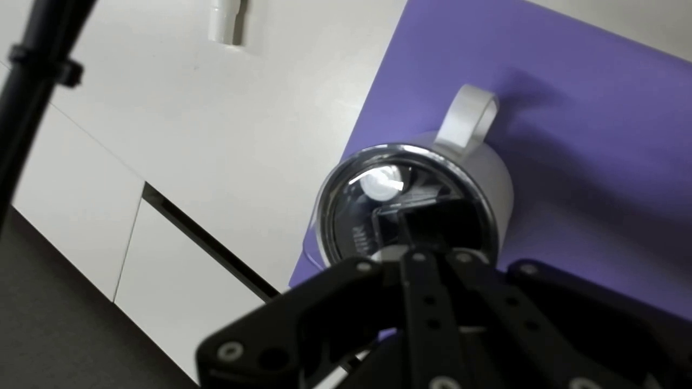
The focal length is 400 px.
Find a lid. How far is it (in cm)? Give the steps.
Location: (402, 200)
Edges: (317, 205), (486, 201)
Span in the image = √((486 - 317)² + (205 - 201)²) = 169 px
Real span ≈ 8.0 cm
Distance from the camera = focal length × real span / span in the image = 400 × 8.0 / 169 = 18.9 cm
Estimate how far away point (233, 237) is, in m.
0.37
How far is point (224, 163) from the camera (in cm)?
35.3
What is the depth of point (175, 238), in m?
0.40
